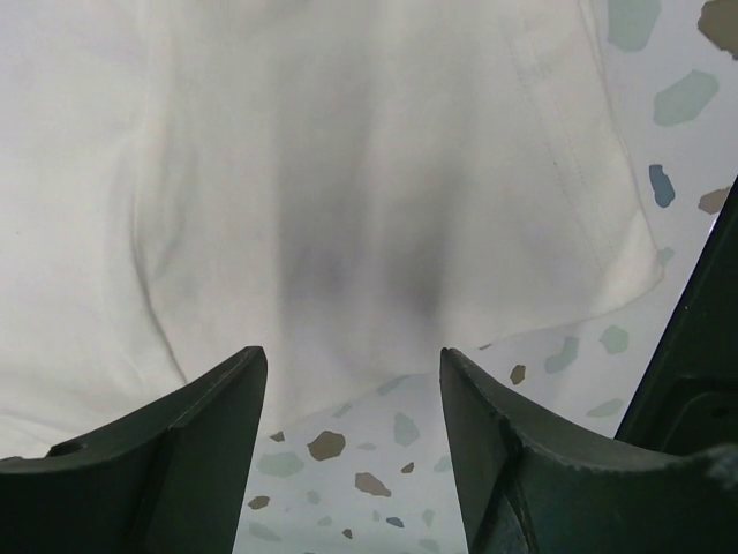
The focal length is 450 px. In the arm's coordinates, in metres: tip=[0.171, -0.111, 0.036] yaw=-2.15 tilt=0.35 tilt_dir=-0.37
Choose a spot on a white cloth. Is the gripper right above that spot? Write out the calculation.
White cloth: pixel (358, 187)
Where the gripper would land: (360, 307)
Offset right in the image ≈ 0.000 m
Offset up in the image ≈ 0.048 m
Image right, in the arm's axes = (cos(yaw), sin(yaw)) = (cos(-2.15), sin(-2.15)) = (-0.547, -0.837)
Image up, in the arm's axes = (-sin(yaw), cos(yaw)) = (0.837, -0.547)
Move = offset right * image right + offset up * image up = 0.000 * (-0.547, -0.837) + 0.048 * (0.837, -0.547) = (0.040, -0.026) m
Goal = tip + move = (0.171, -0.111) + (0.040, -0.026) = (0.211, -0.137) m
Distance to move = sqrt(0.040^2 + (-0.026)^2) = 0.048 m
Lined up (within 0.02 m)? 0.048 >= 0.02, so no
